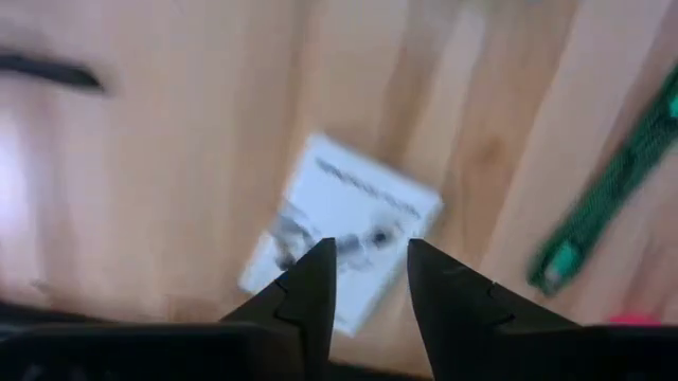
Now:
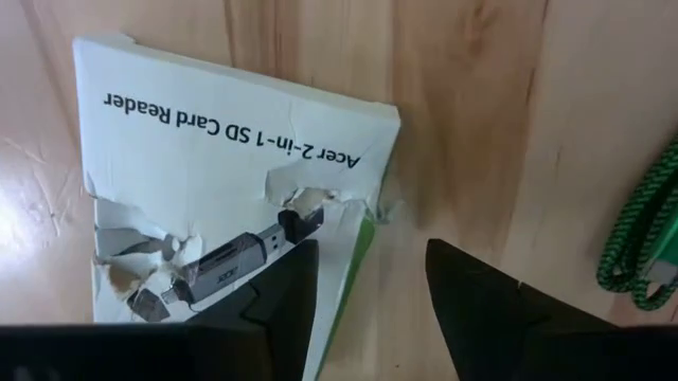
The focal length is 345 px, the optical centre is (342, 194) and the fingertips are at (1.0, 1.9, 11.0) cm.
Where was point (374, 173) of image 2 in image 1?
[423, 223]
